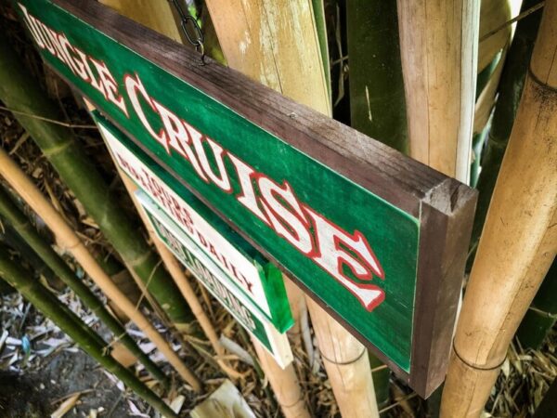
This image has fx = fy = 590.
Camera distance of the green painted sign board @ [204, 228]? Roughly 85.4 cm from the viewpoint.
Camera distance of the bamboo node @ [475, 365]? Roughly 89.6 cm from the viewpoint.
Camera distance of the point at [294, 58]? Roughly 66.2 cm from the viewpoint.
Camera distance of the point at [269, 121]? Roughly 57.2 cm from the viewpoint.
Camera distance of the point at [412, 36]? Roughly 68.7 cm from the viewpoint.
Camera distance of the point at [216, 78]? Roughly 61.6 cm from the viewpoint.
